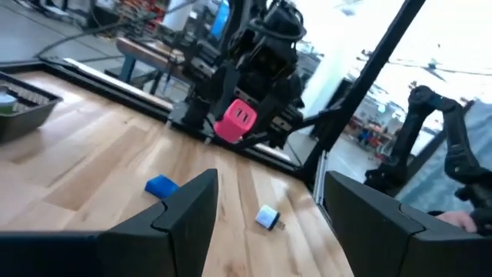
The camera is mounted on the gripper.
relative to the pink charger block at pixel [236, 123], is the blue block at pixel [161, 187] left or right in the picture?
Answer:
left
To get the blue block at pixel [161, 187] onto the pink charger block at pixel [236, 123], is the required image direction down or up?
Answer:
up
If the gripper were moved 11 centimeters forward, would its fingertips stop short of the blue block at pixel [161, 187]?
Answer:
yes
